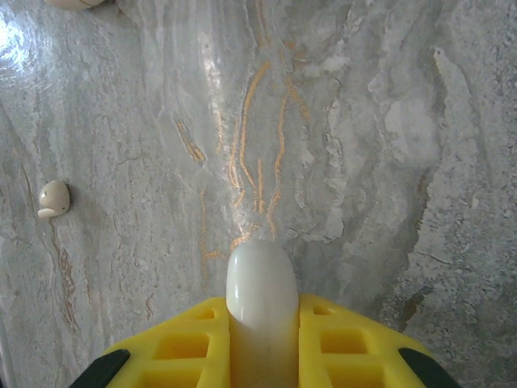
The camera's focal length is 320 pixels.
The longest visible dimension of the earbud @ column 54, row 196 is 22 mm.
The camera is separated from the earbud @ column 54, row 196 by 176 mm.
